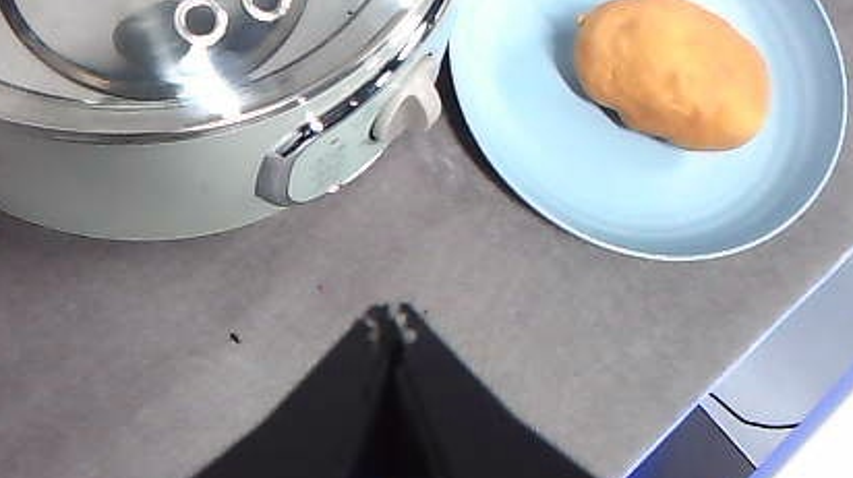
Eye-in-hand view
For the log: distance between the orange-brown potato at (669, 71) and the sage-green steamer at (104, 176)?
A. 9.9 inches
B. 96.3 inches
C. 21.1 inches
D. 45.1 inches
A
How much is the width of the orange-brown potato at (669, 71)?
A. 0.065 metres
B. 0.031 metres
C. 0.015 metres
A
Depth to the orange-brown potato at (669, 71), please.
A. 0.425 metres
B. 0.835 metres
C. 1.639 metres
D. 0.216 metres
A
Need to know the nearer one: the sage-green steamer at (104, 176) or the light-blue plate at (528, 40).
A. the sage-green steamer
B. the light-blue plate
A
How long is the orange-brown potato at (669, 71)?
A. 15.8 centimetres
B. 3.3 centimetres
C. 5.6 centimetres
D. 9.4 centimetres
D
